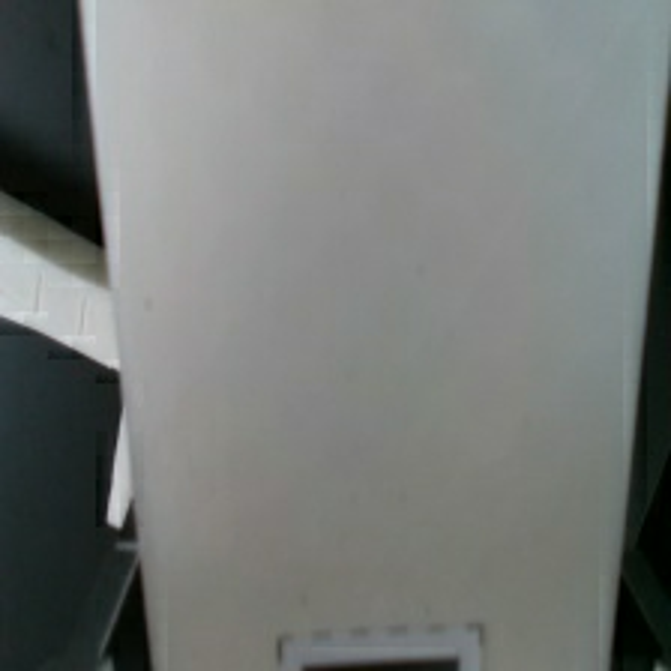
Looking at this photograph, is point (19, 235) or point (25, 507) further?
point (25, 507)

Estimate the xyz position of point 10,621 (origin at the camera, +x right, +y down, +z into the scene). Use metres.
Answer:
(-0.194, 0.097, 0.278)

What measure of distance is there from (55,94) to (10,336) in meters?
0.076

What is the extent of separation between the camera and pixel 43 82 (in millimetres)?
225

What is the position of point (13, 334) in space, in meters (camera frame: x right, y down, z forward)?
(-0.169, 0.001, 0.245)

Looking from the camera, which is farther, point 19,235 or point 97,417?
point 97,417

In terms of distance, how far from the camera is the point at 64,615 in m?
0.281

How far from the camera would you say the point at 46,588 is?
0.276 metres

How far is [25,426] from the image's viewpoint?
0.256 meters

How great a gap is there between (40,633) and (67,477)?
64mm

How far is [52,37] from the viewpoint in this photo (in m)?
0.222

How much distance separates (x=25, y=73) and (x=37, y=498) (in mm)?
130

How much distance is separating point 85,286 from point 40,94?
5.9cm

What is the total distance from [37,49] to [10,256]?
2.21 inches

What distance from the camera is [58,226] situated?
0.232 m

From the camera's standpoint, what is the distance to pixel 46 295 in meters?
0.217

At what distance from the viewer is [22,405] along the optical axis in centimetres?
25.3

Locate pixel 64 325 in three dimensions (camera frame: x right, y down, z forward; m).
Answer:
(-0.127, -0.001, 0.219)

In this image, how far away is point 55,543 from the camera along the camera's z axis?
0.272 m

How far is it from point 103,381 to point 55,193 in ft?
0.195
